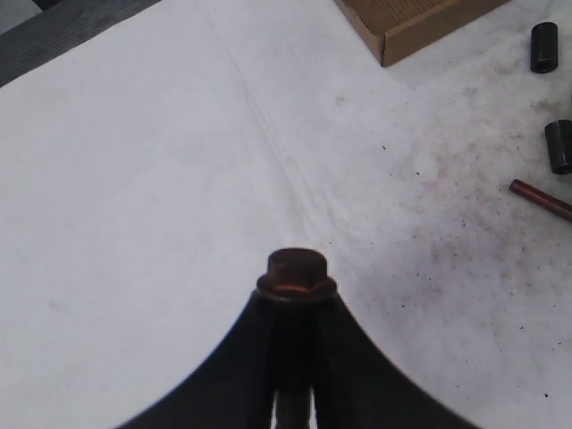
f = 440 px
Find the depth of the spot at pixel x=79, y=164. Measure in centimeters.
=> 39
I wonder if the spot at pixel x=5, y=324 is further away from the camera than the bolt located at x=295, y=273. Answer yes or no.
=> Yes.
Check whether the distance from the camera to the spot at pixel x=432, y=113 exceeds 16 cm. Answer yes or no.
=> Yes.
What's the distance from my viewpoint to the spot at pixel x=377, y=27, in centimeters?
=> 38
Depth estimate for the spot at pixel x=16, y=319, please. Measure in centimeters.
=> 35
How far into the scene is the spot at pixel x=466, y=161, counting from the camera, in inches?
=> 13
